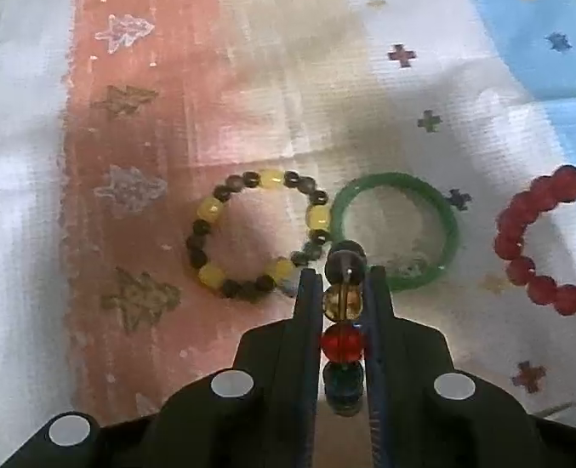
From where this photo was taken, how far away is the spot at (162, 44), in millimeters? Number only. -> 337
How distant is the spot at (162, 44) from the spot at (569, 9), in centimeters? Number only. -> 34.4
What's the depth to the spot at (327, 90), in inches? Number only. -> 12.9
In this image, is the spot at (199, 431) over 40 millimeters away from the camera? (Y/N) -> Y
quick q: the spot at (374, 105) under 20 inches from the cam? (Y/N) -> Y
